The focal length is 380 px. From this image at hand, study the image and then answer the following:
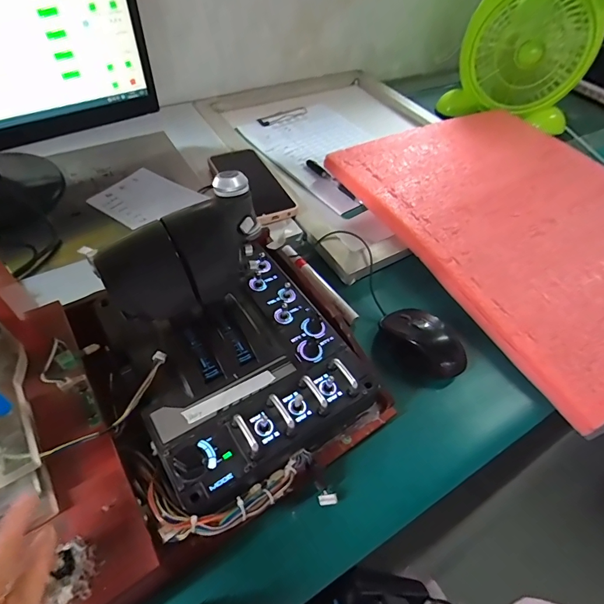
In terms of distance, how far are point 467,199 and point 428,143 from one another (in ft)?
0.489

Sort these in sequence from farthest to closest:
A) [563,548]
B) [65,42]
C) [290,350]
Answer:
[563,548] → [65,42] → [290,350]

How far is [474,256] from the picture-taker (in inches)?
18.98

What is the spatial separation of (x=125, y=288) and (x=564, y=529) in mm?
1644

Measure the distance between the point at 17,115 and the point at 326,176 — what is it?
427 millimetres

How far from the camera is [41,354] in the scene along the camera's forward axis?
11.50 inches

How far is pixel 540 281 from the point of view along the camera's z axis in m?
0.480

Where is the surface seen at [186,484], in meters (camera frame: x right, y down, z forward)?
(-0.082, 0.129, 0.267)

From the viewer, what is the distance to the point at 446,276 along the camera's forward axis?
0.473 meters

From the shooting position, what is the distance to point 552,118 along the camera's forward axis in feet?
2.539

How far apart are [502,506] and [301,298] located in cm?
146.0

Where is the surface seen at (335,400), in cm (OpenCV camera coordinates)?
(2.8, 8.3, 31.8)

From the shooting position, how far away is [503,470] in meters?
1.357

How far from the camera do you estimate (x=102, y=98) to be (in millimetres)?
524

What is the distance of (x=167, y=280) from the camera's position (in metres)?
0.317

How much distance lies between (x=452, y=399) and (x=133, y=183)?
1.715 ft

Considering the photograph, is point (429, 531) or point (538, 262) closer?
point (538, 262)

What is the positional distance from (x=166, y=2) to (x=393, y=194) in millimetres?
485

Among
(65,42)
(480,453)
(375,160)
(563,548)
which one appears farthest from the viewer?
(563,548)

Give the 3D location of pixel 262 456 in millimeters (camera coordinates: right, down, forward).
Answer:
(-30, 116, 284)

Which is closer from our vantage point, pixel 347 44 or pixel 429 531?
pixel 347 44

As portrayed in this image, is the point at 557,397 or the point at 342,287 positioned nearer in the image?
the point at 557,397

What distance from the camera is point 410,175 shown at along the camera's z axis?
582mm
